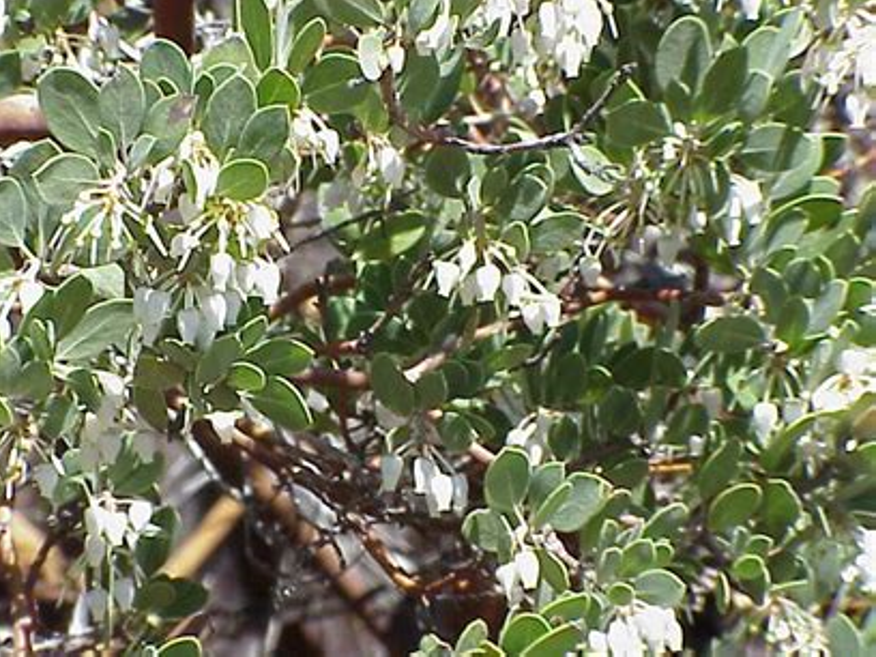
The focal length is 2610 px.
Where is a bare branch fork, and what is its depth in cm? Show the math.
Location: (542, 138)
Endpoints: (432, 142), (634, 69)
Apparent size = √((634 − 432)² + (142 − 69)²) = 215 px
Actual size ≈ 6.7 cm
Depth = focal length × actual size / apparent size = 2610 × 6.7 / 215 = 81.3 cm
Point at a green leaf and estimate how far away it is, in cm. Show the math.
Location: (71, 108)
Endpoints: (54, 67), (89, 155)
Apparent size = √((89 − 54)² + (155 − 67)²) = 95 px
Actual size ≈ 2.6 cm
Depth = focal length × actual size / apparent size = 2610 × 2.6 / 95 = 71.4 cm
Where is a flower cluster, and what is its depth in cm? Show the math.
Location: (497, 280)
Endpoints: (436, 260), (561, 314)
Apparent size = √((561 − 436)² + (314 − 260)²) = 136 px
Actual size ≈ 4.2 cm
Depth = focal length × actual size / apparent size = 2610 × 4.2 / 136 = 80.6 cm
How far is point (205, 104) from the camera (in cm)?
72.6
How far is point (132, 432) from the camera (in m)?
0.773
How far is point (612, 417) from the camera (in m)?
0.873
